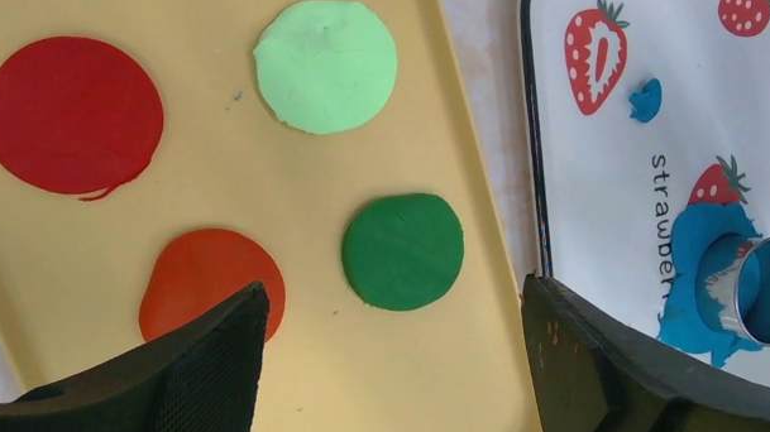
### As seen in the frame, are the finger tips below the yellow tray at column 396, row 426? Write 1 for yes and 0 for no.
0.

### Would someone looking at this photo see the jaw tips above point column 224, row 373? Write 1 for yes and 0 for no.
1.

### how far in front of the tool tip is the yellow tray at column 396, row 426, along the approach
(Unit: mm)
About 19 millimeters.

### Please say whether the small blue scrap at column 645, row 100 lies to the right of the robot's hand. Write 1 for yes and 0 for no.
1

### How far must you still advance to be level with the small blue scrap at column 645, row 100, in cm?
18.9 centimeters ahead.

